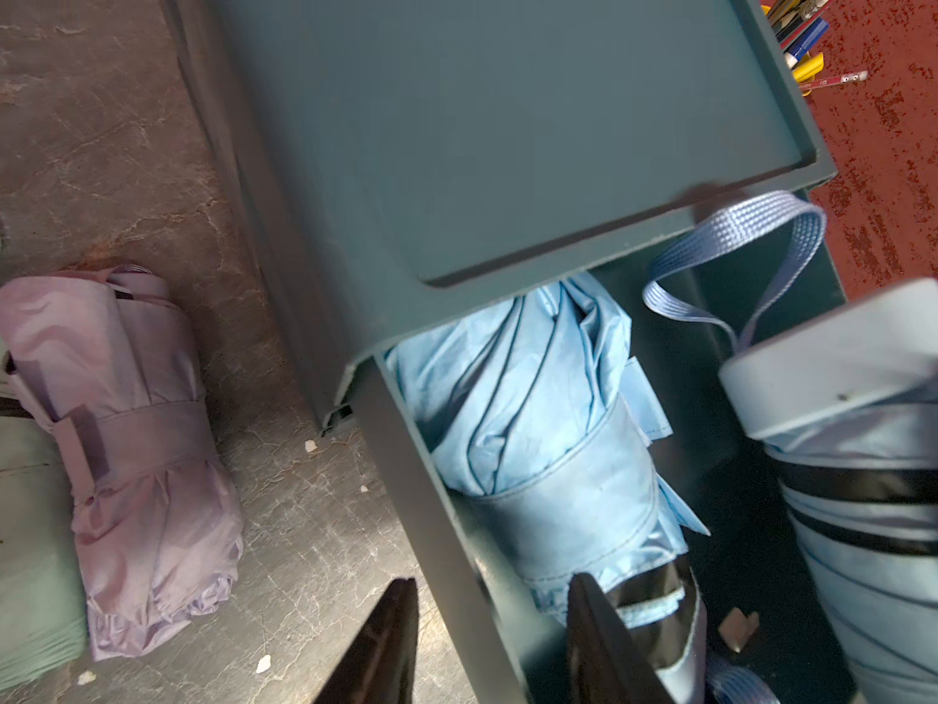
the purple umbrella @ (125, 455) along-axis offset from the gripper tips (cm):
8.4
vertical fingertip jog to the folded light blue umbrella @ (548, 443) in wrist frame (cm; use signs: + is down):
-2.6
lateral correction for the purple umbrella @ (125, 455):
left
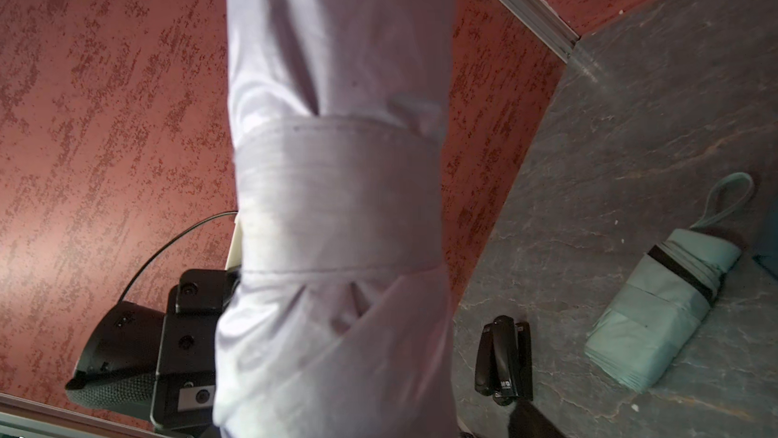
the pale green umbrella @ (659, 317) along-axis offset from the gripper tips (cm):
18.1
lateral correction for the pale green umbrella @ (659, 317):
right
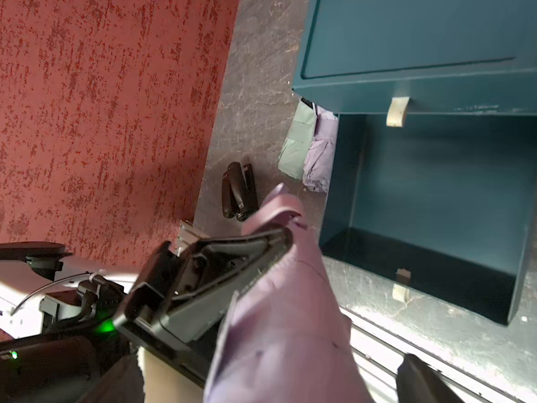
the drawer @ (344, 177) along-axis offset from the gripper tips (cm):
28.6
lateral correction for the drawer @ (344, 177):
right
